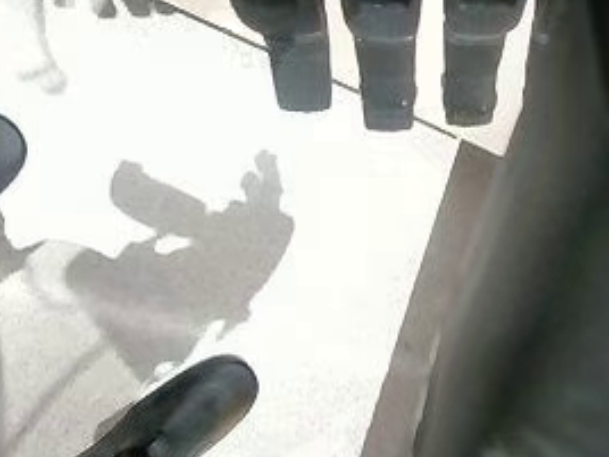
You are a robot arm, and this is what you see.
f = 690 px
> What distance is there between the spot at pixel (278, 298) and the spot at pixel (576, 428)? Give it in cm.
roughly 67.2 cm
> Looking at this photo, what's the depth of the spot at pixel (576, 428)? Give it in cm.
It's about 6.5 cm away.
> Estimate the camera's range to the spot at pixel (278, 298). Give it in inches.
It's 28.9 in away.
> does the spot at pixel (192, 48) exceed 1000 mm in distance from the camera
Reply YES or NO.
NO
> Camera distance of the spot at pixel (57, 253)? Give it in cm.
The camera is 67.6 cm from the spot at pixel (57, 253).
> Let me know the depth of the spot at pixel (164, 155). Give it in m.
Roughly 0.684 m.
